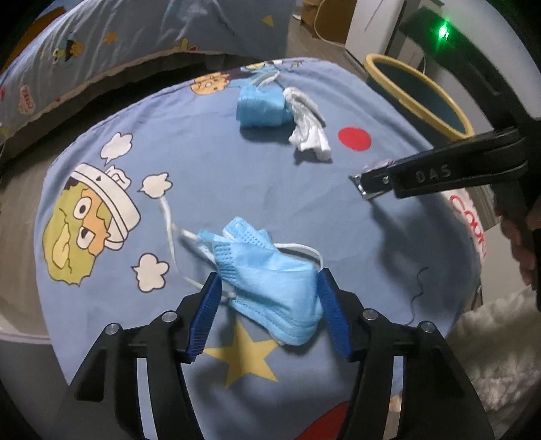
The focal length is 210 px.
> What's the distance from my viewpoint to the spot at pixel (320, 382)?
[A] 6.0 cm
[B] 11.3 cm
[B]
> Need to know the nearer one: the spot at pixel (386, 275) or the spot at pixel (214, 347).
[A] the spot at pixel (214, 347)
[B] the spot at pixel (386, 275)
[A]
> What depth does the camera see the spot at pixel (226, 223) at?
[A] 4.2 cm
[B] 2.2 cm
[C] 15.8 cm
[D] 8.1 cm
[C]
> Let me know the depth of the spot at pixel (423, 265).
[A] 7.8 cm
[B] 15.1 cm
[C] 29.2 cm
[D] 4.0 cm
[B]
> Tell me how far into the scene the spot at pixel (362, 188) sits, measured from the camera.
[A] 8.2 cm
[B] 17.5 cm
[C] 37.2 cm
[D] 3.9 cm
[B]
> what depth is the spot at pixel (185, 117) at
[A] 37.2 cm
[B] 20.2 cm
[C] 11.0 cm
[B]
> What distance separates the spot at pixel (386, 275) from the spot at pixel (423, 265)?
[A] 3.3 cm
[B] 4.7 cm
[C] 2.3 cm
[B]
